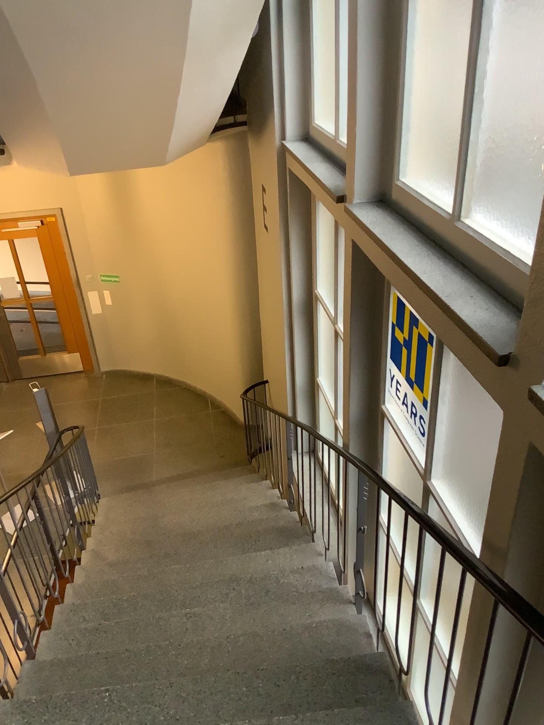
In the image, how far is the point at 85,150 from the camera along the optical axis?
13.8 ft

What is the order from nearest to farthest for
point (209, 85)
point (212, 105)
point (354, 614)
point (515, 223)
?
point (515, 223) < point (354, 614) < point (209, 85) < point (212, 105)

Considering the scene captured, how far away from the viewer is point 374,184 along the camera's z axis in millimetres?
2859

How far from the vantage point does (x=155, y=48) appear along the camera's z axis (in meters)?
2.91

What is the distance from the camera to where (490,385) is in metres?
1.70

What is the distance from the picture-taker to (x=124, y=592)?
3.50m

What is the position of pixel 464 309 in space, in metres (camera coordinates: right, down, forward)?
(0.60, -0.14, 1.86)

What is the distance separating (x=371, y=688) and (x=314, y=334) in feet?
9.79

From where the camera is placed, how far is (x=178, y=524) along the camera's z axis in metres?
4.64

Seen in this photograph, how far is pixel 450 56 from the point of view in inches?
93.3

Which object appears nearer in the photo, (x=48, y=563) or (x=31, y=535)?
(x=31, y=535)

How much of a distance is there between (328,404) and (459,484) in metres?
2.39

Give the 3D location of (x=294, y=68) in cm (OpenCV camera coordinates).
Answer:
(16, -197, 412)

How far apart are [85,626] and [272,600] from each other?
98cm

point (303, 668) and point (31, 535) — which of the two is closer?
point (303, 668)

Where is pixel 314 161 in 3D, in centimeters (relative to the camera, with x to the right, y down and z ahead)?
(27, -119, 371)

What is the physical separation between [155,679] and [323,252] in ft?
10.3

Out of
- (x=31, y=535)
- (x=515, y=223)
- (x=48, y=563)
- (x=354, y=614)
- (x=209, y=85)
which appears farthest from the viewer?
(x=209, y=85)

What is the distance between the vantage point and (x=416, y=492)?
9.99 ft

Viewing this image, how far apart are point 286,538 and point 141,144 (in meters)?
2.95

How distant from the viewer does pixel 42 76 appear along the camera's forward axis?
9.91ft

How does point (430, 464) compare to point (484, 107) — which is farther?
point (430, 464)

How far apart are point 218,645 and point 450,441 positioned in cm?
142
